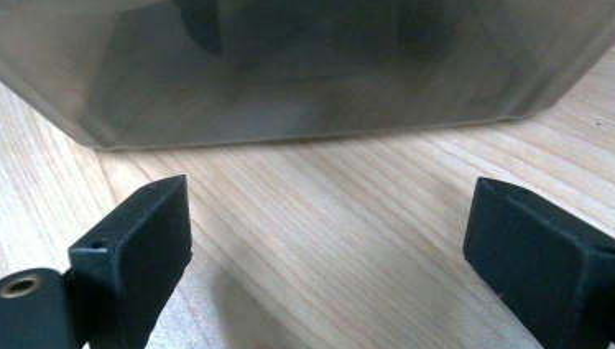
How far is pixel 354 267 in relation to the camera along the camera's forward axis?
0.11 metres

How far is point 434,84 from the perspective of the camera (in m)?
0.11

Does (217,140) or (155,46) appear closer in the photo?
(155,46)

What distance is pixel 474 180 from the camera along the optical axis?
0.12m

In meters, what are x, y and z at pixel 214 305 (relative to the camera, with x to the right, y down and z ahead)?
(-0.028, 0.040, 0.106)

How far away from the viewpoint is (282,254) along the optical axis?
0.11 meters

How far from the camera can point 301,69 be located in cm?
10.0

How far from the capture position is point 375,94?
112 millimetres

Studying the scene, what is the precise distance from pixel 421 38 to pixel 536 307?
6.6cm

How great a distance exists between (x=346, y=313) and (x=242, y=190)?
0.179ft

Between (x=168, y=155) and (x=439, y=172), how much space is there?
0.333ft

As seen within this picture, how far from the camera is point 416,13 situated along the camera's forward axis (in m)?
0.09

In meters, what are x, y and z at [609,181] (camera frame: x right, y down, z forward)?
(0.100, 0.003, 0.122)

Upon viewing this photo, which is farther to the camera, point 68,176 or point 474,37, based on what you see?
point 68,176

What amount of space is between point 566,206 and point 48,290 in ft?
0.46

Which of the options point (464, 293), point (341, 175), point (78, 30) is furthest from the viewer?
point (341, 175)

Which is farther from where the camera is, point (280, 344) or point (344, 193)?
point (344, 193)

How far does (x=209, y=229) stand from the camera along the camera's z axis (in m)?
0.12

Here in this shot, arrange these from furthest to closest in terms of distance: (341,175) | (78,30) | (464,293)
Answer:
(341,175), (464,293), (78,30)

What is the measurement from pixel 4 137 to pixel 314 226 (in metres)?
0.14

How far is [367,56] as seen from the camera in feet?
0.32

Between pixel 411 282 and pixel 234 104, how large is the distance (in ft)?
0.25

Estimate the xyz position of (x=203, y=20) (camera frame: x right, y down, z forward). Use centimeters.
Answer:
(-2.5, -3.6, 8.4)
